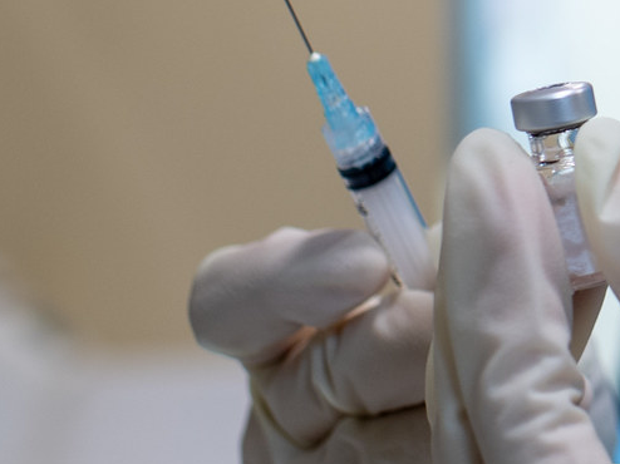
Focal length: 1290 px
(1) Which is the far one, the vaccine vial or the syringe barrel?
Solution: That's the syringe barrel.
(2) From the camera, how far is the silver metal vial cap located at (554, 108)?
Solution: I'd estimate 187 millimetres.
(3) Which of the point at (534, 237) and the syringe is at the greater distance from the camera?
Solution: The syringe, by depth.
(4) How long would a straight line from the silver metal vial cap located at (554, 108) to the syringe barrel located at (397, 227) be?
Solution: About 55 millimetres apart.
